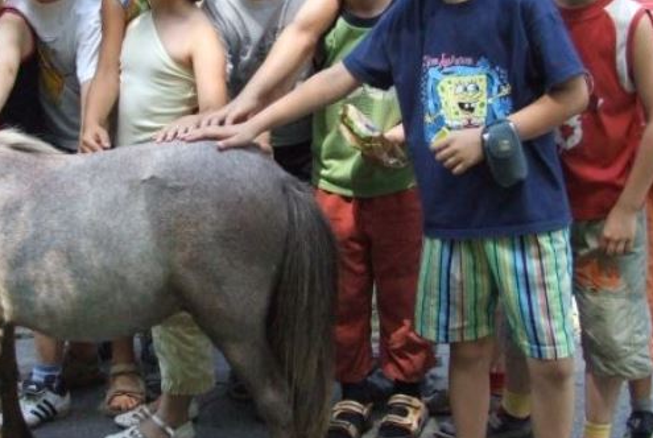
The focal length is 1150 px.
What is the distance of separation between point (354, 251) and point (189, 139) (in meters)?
0.85

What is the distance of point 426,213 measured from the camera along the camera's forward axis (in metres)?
3.37

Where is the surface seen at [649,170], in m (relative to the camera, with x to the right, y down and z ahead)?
(0.91, -0.14, 3.39)

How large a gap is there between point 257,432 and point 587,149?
1557mm

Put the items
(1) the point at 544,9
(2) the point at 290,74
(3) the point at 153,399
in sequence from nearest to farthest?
(1) the point at 544,9 → (2) the point at 290,74 → (3) the point at 153,399

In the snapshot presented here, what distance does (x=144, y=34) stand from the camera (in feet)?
12.6

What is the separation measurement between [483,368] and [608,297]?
1.48ft

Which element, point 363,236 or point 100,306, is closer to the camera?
point 100,306

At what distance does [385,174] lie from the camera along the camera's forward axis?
396 cm

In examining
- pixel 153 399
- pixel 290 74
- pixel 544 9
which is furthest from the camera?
pixel 153 399

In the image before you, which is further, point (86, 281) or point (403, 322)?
point (403, 322)

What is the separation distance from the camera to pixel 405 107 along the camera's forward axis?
3401 mm

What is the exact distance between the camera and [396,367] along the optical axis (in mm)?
4183

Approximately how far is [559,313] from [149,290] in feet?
3.85

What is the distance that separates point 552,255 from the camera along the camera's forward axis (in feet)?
10.8

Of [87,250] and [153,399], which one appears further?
[153,399]

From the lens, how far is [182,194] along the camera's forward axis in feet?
11.1

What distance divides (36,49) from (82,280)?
110 cm

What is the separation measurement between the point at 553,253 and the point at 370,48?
791 millimetres

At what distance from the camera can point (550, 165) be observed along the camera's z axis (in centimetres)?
329

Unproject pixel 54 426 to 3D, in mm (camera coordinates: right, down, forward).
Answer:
(-1002, 768, 4207)

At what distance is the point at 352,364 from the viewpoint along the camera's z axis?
4.18m

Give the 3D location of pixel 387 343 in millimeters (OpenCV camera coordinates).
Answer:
(214, 446, 4194)
